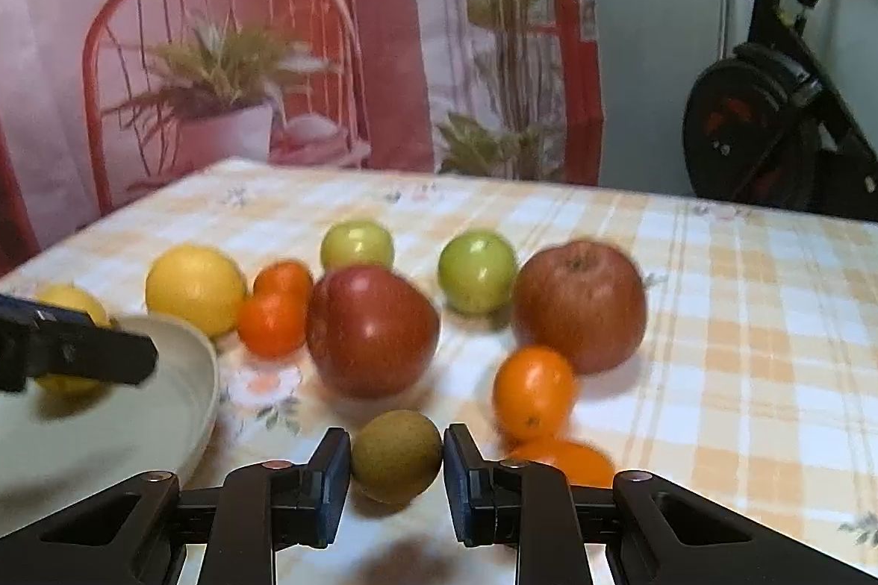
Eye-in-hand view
If a sideways scanning beam hits the red apple near 369,327 after the lemon near 195,283, is it travelling toward the right or left?
a: right b: left
-> a
Suppose the image is cut in two down the middle and only the right piece is saved. Is the lemon near 195,283 in the saved piece?
a: no b: yes
-> a
